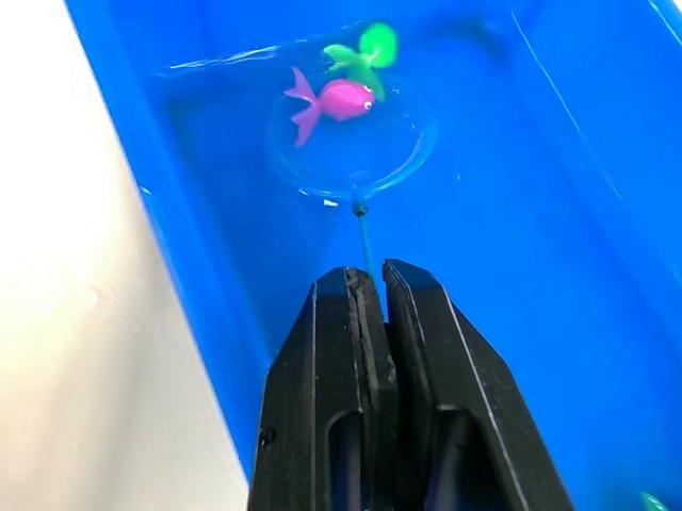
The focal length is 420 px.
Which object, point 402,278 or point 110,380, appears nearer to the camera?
point 402,278

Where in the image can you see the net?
(362, 226)

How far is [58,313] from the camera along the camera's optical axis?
0.167 m

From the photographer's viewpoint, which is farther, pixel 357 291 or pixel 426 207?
pixel 426 207

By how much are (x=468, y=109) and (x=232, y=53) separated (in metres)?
0.113

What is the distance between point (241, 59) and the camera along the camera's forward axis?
186 millimetres

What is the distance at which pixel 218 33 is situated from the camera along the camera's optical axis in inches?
7.07

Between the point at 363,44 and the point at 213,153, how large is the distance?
0.086m

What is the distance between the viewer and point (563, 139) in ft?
0.651

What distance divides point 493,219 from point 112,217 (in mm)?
169

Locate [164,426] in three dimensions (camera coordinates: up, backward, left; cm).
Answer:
(-6.5, -15.4, 6.6)

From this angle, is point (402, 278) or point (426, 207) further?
point (426, 207)

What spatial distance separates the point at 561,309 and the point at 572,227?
4.0cm

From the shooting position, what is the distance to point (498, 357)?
0.064 meters

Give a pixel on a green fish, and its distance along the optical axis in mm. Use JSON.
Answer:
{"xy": [362, 54], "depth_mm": 191}

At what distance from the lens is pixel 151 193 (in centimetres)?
10.1

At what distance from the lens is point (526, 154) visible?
199 mm

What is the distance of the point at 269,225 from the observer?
167 mm

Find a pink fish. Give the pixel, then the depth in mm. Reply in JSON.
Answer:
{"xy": [339, 101], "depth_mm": 180}

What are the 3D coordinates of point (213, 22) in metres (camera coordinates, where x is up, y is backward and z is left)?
(0.097, -0.176, 0.054)
